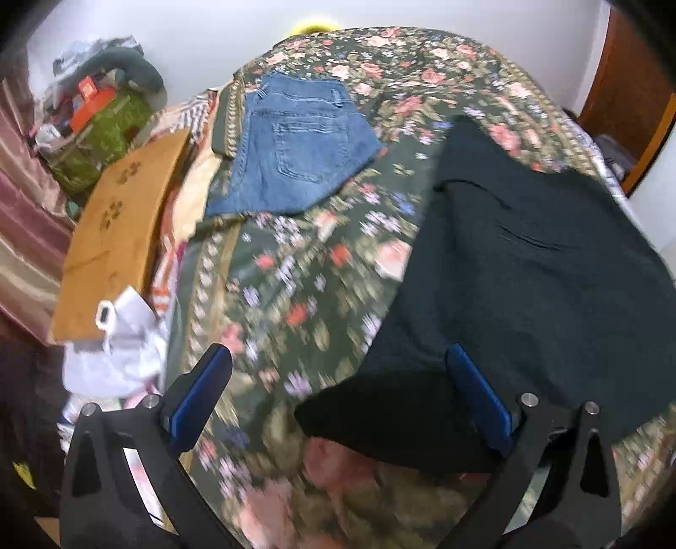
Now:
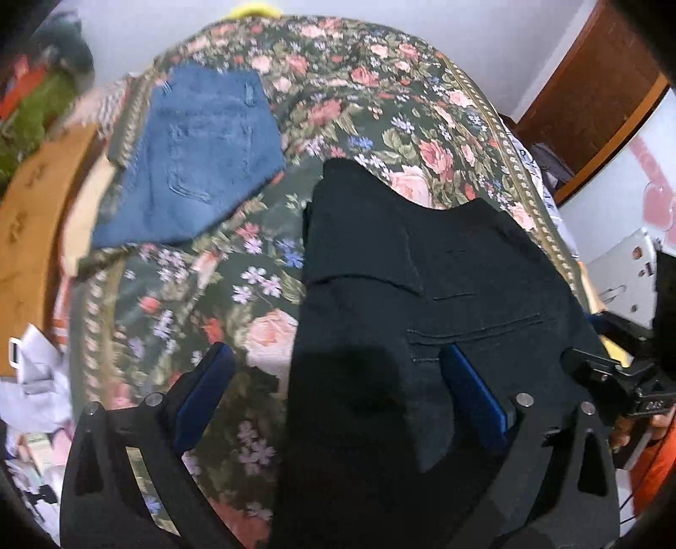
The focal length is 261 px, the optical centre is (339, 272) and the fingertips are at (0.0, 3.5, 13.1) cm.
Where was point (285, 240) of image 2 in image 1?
[397, 194]
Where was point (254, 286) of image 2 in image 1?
[376, 223]
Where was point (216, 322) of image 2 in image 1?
[346, 249]
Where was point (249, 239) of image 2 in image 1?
[367, 194]
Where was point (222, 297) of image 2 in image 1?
[350, 231]
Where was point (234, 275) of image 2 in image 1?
[359, 216]
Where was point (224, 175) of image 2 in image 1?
[328, 160]
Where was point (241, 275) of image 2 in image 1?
[365, 216]
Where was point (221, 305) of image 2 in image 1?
[349, 237]
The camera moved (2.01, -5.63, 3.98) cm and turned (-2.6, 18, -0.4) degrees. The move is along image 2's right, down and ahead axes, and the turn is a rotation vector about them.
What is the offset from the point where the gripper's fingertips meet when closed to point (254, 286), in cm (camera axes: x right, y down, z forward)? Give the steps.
Same point in image 1: (376, 223)
Lens distortion: small
Corrected for the turn = (376, 223) rotated by (2.6, -18, 0.4) degrees = (294, 210)
Disparity in y = 210 - 286 = -76 px
Pixels from centre = 210 - 272 = -62 px
Depth = (focal length · move down - pixels from centre · move ahead) / disparity = (261 · (-5.63) - (-62) · 3.98) / (-76) = (-1469.43 - (-246.76)) / (-76) = -1222.67 / (-76) = 16.1 cm
Right of the camera ≈ -5.5 cm
Down from the camera ≈ 0.9 cm
Offset = (right, down, depth) - fingertips = (-5.5, 0.9, 16.1) - (0.0, 3.5, 13.1) = (-5.5, -2.6, 3.0) cm
Between the fingers? no
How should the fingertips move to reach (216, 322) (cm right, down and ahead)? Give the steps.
Same point in image 1: (346, 249)
Lens distortion: small
Corrected for the turn = (346, 249) rotated by (2.6, -18, 0.4) degrees = (262, 235)
Disparity in y = 235 - 322 = -87 px
Pixels from centre = 235 - 272 = -37 px
Depth = (focal length · move down - pixels from centre · move ahead) / disparity = (261 · (-5.63) - (-37) · 3.98) / (-87) = (-1469.43 - (-147.26)) / (-87) = -1322.17 / (-87) = 15.2 cm
Right of the camera ≈ -7.9 cm
Down from the camera ≈ 3.2 cm
Offset = (right, down, depth) - fingertips = (-7.9, 3.2, 15.2) - (0.0, 3.5, 13.1) = (-7.9, -0.3, 2.1) cm
Between the fingers? no
